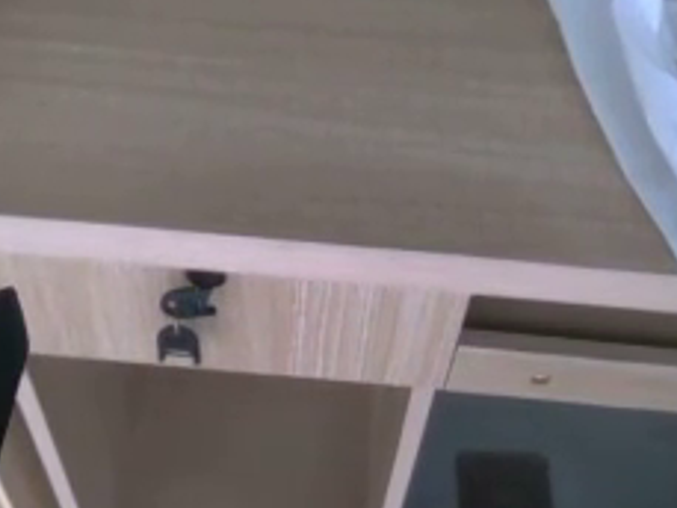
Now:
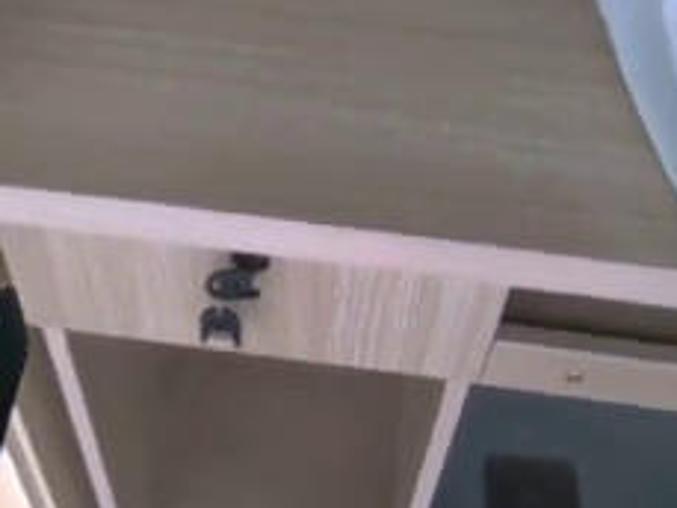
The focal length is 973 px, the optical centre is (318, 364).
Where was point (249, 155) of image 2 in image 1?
[200, 169]
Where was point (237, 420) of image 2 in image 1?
[206, 429]
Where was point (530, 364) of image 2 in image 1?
[495, 369]
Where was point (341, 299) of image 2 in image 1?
[300, 313]
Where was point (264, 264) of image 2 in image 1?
[220, 280]
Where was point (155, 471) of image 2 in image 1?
[124, 484]
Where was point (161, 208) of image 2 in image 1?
[110, 228]
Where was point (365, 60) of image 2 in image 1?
[315, 67]
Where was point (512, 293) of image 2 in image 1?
[473, 301]
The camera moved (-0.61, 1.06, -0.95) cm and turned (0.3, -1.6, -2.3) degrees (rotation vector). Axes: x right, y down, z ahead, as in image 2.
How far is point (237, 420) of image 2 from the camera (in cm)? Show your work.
Match in image 1: (206, 429)
Lens distortion: small
With the camera's turn undone = (206, 429) rotated by (-0.3, 1.6, 2.3) degrees = (231, 430)
Disparity in y = 430 - 420 = 10 px
Pixels from centre = 430 - 364 = 66 px
Depth = (focal length * move down - pixels from centre * move ahead) / disparity = (973 * 1.06 - 66 * (-0.95)) / 10 = (1031.38 - (-62.7)) / 10 = 1094.08 / 10 = 109.4 cm
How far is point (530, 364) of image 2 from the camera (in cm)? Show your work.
Match in image 1: (495, 369)
Lens distortion: small
With the camera's turn undone = (495, 369) rotated by (-0.3, 1.6, 2.3) degrees = (523, 382)
Disparity in y = 382 - 364 = 18 px
Pixels from centre = 382 - 364 = 18 px
Depth = (focal length * move down - pixels from centre * move ahead) / disparity = (973 * 1.06 - 18 * (-0.95)) / 18 = (1031.38 - (-17.1)) / 18 = 1048.48 / 18 = 58.2 cm
